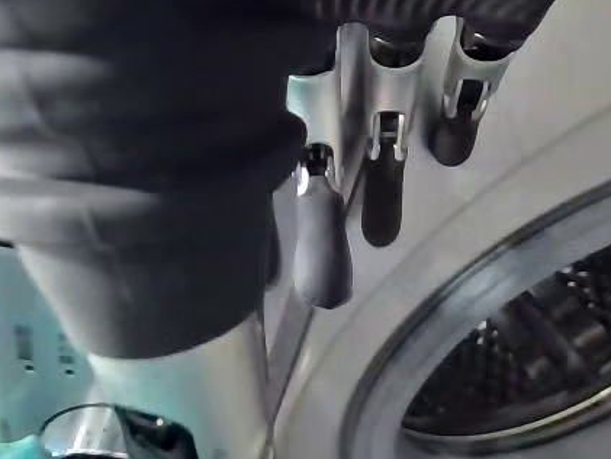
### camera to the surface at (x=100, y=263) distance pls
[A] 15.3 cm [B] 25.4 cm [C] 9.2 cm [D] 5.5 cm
[D] 5.5 cm

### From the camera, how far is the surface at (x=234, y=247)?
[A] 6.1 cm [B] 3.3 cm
[A] 6.1 cm

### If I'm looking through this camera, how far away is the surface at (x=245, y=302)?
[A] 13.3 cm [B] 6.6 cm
[B] 6.6 cm

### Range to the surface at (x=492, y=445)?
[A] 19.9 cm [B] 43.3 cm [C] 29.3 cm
[B] 43.3 cm

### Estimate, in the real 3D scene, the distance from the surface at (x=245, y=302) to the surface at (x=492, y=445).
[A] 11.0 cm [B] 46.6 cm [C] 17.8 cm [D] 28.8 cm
[B] 46.6 cm

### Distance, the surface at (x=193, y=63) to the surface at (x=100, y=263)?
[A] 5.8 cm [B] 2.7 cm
[B] 2.7 cm

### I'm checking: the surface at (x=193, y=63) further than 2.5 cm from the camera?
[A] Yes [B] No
[A] Yes

